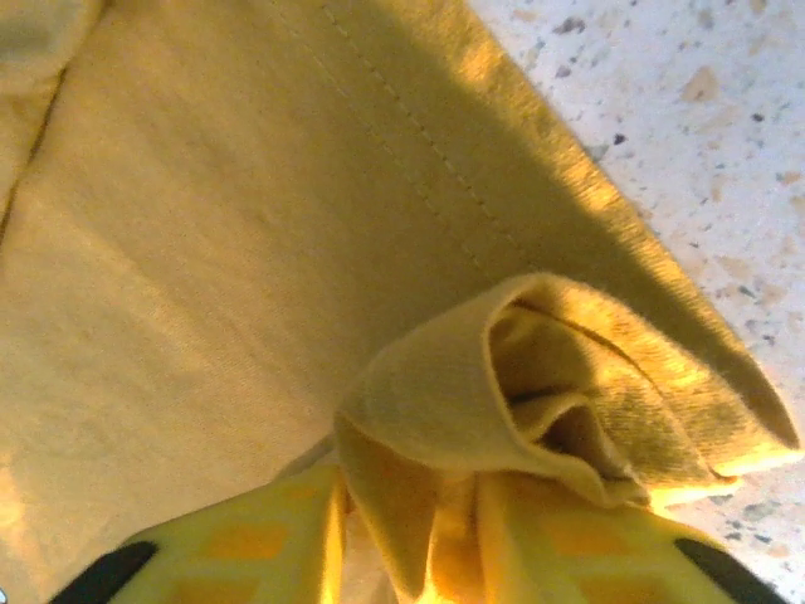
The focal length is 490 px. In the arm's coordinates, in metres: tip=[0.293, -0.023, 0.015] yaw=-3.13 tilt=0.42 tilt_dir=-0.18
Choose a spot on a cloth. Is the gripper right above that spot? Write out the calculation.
Cloth: at (264, 185)
Where the gripper would land: (411, 490)
Error right in the image ≈ -0.031 m
Error up in the image ≈ 0.054 m
Image right, in the arm's axes = (cos(yaw), sin(yaw)) = (cos(-3.13), sin(-3.13)) = (-1.000, -0.012)
Image up, in the arm's axes = (-sin(yaw), cos(yaw)) = (0.012, -1.000)
Move = error right × image right + error up × image up = -0.031 × (-1.000, -0.012) + 0.054 × (0.012, -1.000) = (0.032, -0.054) m
New position = tip + move = (0.293, -0.023) + (0.032, -0.054) = (0.325, -0.077) m
Distance to move = √(0.032² + (-0.054)²) = 0.063 m
Lined up (within 0.02 m)? 0.063 ≥ 0.02, so no
